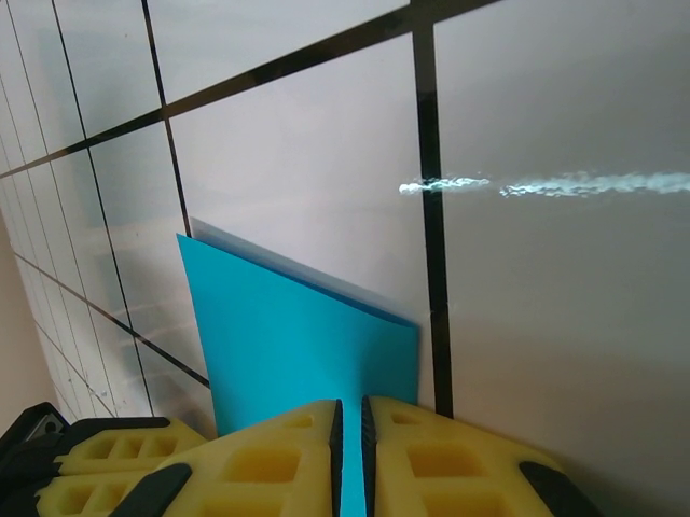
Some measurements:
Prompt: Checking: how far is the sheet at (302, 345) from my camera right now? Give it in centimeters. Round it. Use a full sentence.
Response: The depth of the sheet at (302, 345) is 11 cm.

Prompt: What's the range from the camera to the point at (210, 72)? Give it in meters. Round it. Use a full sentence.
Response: The range from the camera to the point at (210, 72) is 0.11 m.

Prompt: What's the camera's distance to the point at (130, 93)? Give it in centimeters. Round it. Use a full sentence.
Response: Looking through the camera, the point at (130, 93) is about 15 cm away.

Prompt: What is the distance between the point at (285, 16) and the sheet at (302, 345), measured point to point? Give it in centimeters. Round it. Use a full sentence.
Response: The estimated distance from the sheet at (302, 345) to the point at (285, 16) is 7 cm.

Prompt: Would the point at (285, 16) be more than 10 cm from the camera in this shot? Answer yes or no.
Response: no

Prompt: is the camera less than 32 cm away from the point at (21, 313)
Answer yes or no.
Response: no

